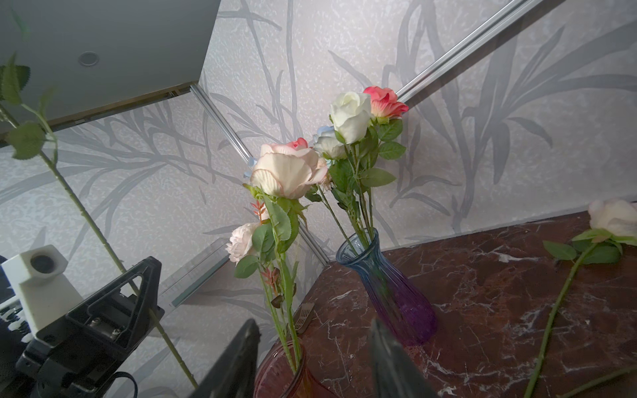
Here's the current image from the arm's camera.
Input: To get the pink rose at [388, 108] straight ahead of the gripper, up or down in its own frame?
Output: Up
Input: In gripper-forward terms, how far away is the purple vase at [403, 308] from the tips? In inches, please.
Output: 9.4 in
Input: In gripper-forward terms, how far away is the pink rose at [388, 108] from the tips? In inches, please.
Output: 14.8 in
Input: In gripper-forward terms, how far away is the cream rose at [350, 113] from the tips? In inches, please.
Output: 8.4 in
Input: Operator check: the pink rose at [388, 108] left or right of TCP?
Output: Right
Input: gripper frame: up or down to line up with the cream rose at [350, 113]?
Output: Up
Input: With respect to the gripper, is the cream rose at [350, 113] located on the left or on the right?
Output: Right
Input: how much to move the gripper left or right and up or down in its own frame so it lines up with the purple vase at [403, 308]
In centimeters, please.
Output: Right 18.7 cm / down 28.7 cm
